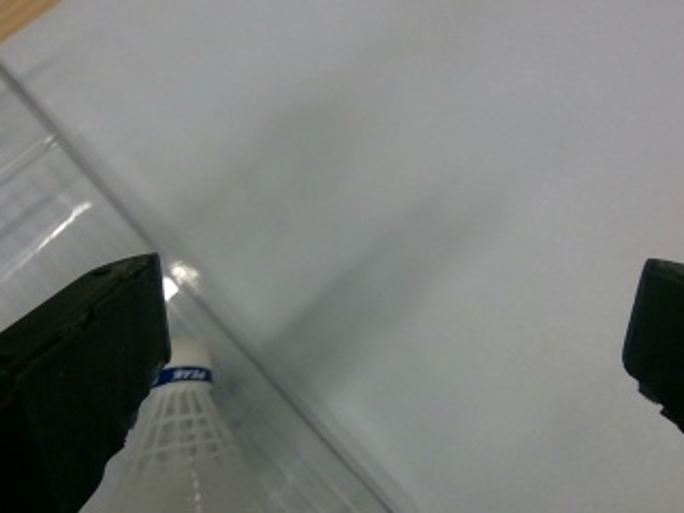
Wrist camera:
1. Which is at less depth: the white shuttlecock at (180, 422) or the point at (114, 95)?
The white shuttlecock at (180, 422) is nearer.
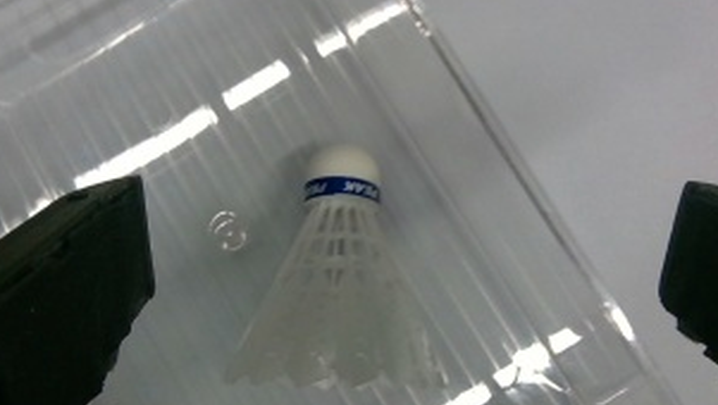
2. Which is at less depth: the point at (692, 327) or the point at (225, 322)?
The point at (692, 327) is nearer.
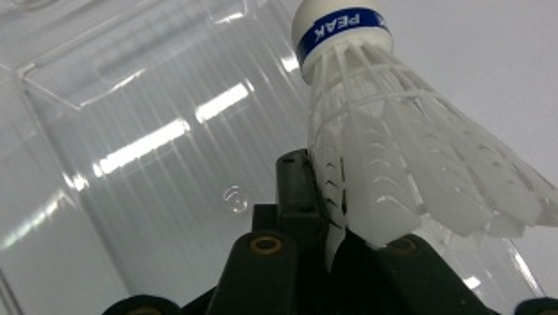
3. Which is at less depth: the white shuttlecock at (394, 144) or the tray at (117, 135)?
The white shuttlecock is nearer.
